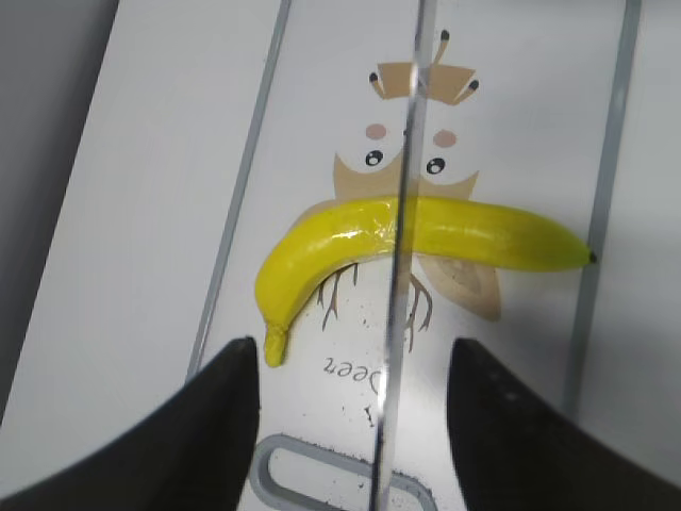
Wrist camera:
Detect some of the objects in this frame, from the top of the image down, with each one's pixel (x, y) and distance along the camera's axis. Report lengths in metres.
- white cutting board: [532, 132], 0.278 m
- yellow banana: [332, 238], 0.273 m

